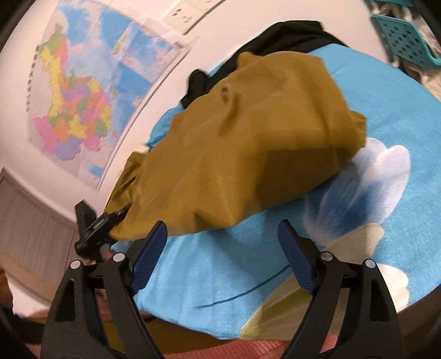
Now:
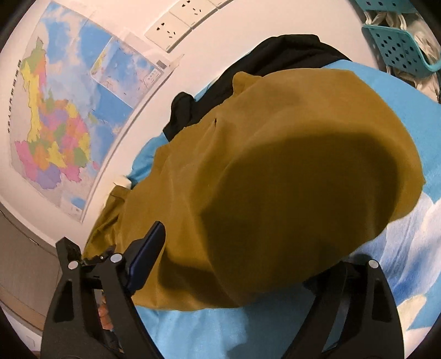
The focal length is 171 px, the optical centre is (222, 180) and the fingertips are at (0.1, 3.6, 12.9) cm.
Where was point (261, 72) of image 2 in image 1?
[264, 52]
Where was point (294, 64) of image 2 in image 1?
[294, 46]
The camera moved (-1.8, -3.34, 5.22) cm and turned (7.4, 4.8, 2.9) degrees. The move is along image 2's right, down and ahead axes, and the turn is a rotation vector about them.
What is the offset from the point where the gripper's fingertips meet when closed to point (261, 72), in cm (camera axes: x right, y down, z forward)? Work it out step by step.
Same point in image 1: (264, 52)
Lens distortion: too large to triangulate
Estimated depth ≈ 25.1 cm
Right of the camera ≈ 7.0 cm
Down from the camera ≈ -19.0 cm
Offset = (right, down, depth) - fingertips = (7.0, -19.0, 25.1) - (0.1, 3.6, 12.9) = (6.9, -22.6, 12.2) cm
Between the fingers? no
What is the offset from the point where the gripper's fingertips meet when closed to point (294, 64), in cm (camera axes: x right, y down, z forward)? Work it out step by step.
Same point in image 1: (294, 46)
Lens distortion: too large to triangulate
Estimated depth ≈ 21.0 cm
Right of the camera ≈ 11.6 cm
Down from the camera ≈ -18.5 cm
Offset = (right, down, depth) - fingertips = (11.6, -18.5, 21.0) - (0.1, 3.6, 12.9) = (11.5, -22.1, 8.1) cm
Between the fingers? no
